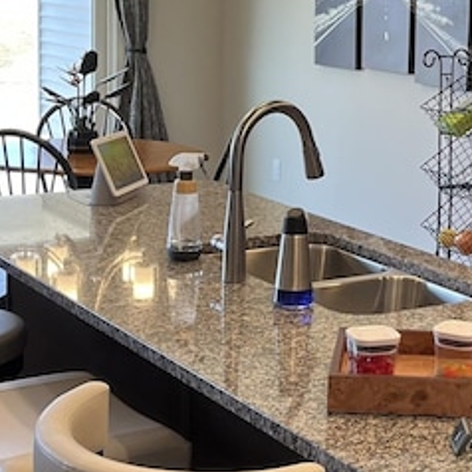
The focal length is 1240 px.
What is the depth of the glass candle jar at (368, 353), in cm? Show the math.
Edge pixels: (343, 349), (399, 349)
True span ~ 8.8 cm
Span in pixels = 399 - 343 = 56 px
Distance from the camera = focal length * true span / span in pixels = 1240 * 8.8 / 56 = 194.9 cm
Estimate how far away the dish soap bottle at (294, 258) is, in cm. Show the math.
Edge pixels: (294, 208), (293, 308)
True span ~ 20.5 cm
Span in pixels = sqrt((294 - 293)**2 + (308 - 208)**2) = 100 px
Distance from the camera = focal length * true span / span in pixels = 1240 * 20.5 / 100 = 254.2 cm
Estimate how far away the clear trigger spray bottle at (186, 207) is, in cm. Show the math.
Edge pixels: (184, 153), (184, 262)
True span ~ 26.7 cm
Span in pixels = 262 - 153 = 109 px
Distance from the camera = focal length * true span / span in pixels = 1240 * 26.7 / 109 = 303.7 cm
